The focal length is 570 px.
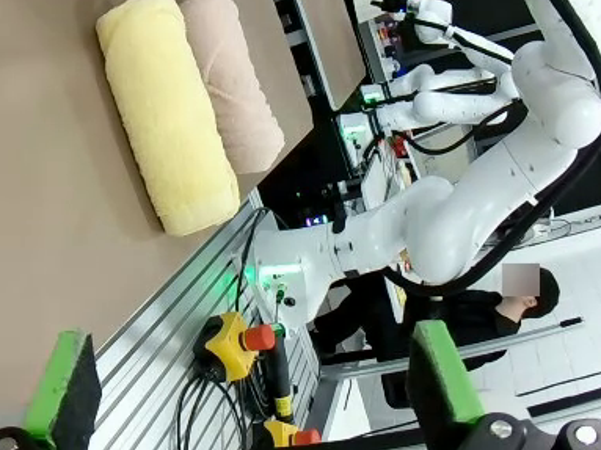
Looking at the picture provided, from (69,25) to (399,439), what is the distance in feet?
2.027

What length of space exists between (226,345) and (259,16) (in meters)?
0.580

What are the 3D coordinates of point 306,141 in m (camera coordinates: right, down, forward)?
(0.024, -0.291, 1.986)

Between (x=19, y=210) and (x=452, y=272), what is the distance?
73.9 cm

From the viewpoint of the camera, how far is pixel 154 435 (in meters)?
0.648

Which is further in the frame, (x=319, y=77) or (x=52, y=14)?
(x=319, y=77)

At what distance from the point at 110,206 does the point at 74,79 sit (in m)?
0.110

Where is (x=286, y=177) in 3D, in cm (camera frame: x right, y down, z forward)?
(-5.0, -16.9, 204.9)

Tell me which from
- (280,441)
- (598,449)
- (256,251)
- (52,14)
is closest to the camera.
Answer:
(598,449)

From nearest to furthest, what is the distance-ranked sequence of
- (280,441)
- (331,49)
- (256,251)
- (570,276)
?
(280,441), (256,251), (331,49), (570,276)

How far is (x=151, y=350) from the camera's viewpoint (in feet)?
2.266

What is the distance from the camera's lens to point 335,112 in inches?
76.96

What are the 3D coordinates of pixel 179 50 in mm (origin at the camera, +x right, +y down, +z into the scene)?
(-103, -150, 466)

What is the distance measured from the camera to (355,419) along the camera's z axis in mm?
1294

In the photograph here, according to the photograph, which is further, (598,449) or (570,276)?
(570,276)

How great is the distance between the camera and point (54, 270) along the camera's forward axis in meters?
0.366

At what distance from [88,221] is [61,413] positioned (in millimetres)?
329

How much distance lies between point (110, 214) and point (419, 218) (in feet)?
2.015

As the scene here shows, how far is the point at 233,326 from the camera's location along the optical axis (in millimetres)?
805

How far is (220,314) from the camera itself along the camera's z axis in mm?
891

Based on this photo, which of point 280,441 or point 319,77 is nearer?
point 280,441

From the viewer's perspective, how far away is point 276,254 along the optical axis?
1.046m

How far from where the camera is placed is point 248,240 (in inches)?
41.16
